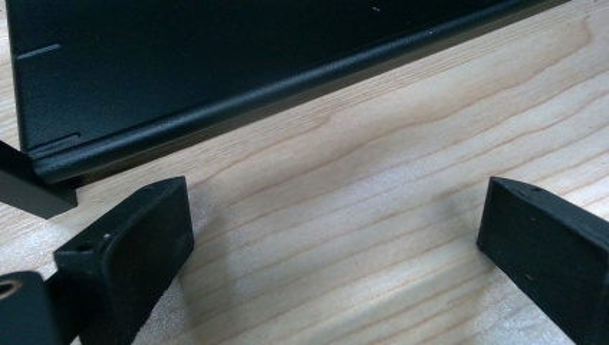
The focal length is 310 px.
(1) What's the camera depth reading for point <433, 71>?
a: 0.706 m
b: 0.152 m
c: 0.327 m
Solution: b
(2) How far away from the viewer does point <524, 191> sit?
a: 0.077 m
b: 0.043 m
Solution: a
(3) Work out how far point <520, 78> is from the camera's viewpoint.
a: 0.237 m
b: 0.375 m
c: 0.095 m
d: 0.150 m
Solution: d
